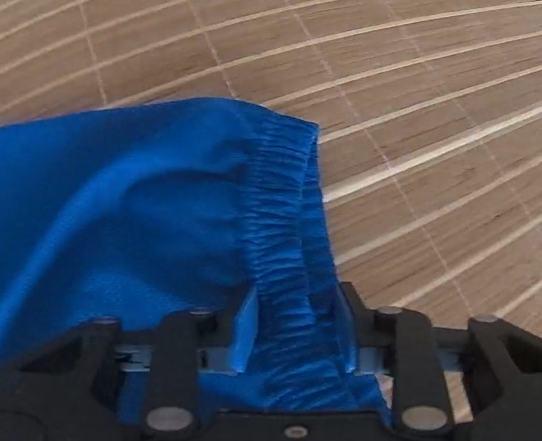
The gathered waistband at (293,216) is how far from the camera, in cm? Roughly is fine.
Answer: 17 cm
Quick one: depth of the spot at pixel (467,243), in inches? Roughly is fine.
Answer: 7 in
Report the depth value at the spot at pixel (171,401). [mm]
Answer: 64 mm
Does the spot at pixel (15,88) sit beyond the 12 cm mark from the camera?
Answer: Yes
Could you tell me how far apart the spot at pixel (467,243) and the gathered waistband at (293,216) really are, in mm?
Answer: 86 mm
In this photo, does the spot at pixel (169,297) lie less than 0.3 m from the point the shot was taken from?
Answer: Yes
